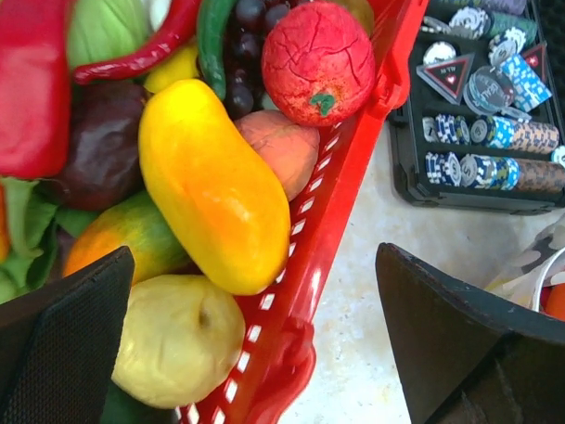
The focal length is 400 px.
To drag the red fruit at (317, 57) across to the toy food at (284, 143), does it go up or down in the image?
=> down
Looking at the gripper camera image, is the red fruit at (317, 57) narrower than 1 in?
=> Nope
